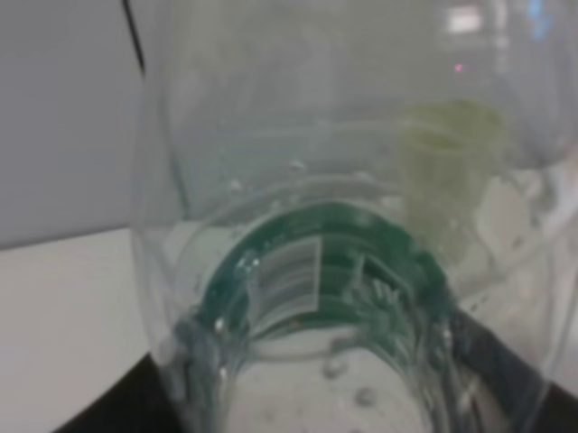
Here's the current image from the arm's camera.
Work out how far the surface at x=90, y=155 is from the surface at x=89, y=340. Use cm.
15.7 cm
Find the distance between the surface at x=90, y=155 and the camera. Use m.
0.430 m
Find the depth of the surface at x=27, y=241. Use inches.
17.7 in
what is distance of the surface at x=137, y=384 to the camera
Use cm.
9.1 cm
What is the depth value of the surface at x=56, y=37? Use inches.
14.5 in
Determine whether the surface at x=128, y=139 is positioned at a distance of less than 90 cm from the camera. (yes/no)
yes
